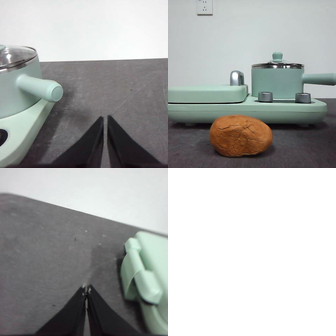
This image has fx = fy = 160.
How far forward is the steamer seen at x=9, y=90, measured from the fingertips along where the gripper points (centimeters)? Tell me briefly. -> Looks like 14.3 cm.
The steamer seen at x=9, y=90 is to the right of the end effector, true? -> No.
